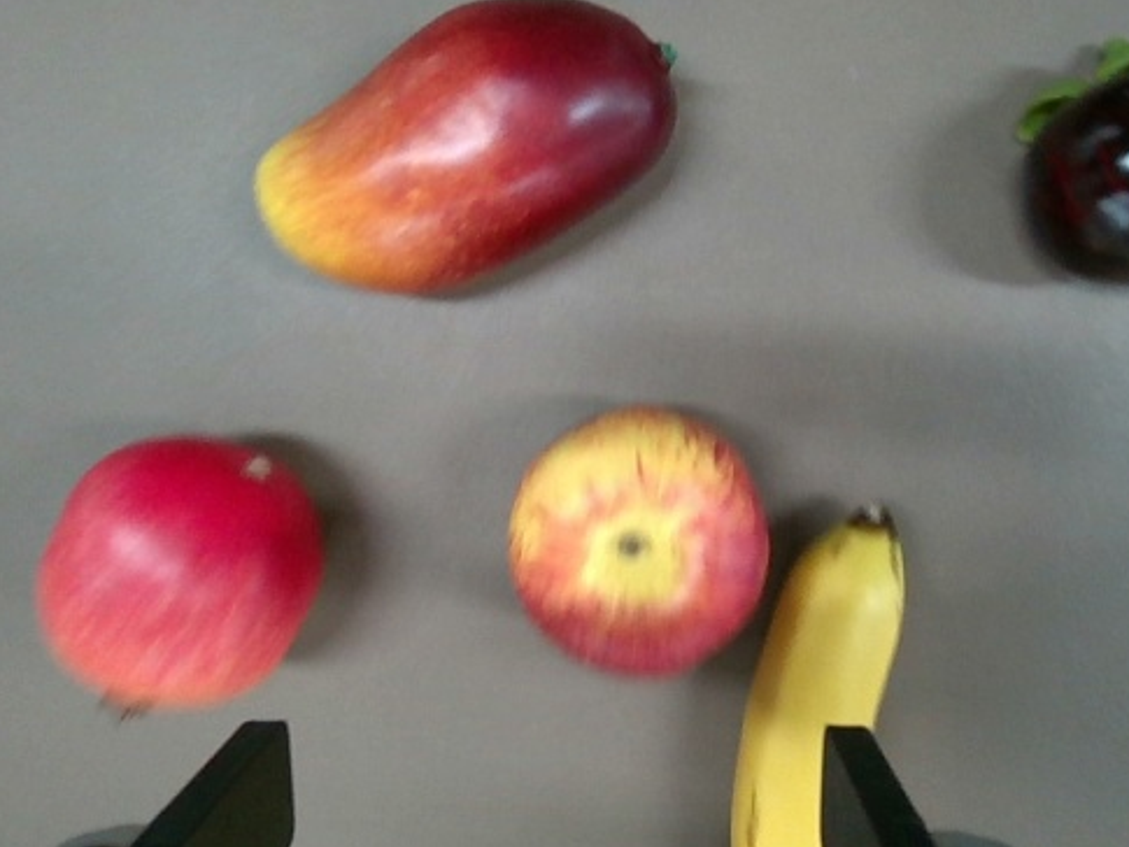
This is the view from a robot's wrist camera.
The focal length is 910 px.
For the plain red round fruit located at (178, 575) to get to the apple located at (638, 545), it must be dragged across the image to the right.
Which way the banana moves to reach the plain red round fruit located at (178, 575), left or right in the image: left.
